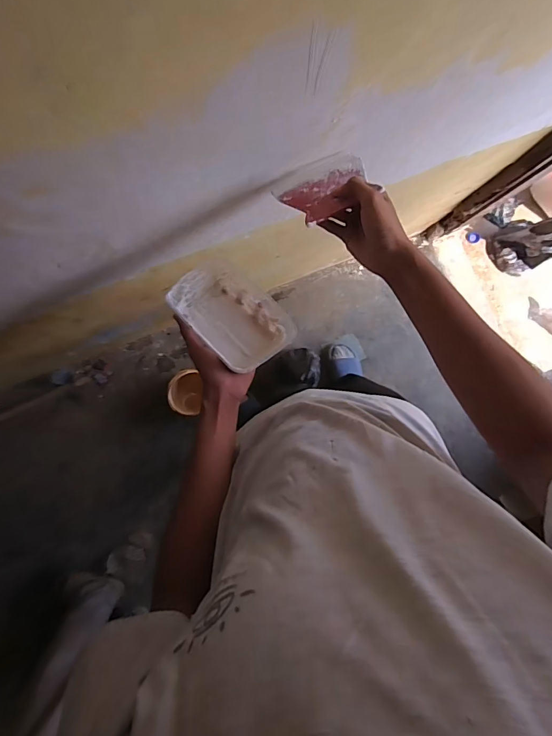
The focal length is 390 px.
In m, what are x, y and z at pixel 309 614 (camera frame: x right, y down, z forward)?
(0.017, 0.141, 0.255)

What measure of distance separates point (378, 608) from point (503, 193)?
46.76 inches

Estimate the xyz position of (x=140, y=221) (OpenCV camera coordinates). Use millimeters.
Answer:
(-195, -211, 518)

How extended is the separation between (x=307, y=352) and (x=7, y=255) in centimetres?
109.9

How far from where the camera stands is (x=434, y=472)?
0.373m

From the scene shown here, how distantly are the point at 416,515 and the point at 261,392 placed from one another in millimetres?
1142

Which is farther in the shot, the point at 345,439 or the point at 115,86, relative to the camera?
the point at 345,439

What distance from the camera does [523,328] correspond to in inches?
62.48

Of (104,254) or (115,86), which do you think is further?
(104,254)

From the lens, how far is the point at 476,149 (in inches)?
29.51

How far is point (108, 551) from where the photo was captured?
1518 millimetres

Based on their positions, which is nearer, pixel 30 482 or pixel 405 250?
pixel 405 250

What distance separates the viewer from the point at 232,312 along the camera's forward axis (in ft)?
1.957

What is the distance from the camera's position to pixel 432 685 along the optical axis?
0.663 feet

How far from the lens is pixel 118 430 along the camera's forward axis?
150.6 centimetres

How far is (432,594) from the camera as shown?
9.68 inches

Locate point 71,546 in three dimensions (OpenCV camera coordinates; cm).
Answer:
(-78.7, 65.8, 151.5)

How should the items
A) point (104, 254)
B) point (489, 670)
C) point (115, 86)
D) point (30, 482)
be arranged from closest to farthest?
1. point (489, 670)
2. point (115, 86)
3. point (104, 254)
4. point (30, 482)

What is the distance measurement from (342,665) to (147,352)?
4.912ft

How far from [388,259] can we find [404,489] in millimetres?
255

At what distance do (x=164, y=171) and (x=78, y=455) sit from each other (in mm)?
1353

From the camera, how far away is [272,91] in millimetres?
342

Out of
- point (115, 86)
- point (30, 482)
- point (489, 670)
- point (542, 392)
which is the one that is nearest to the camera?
point (489, 670)
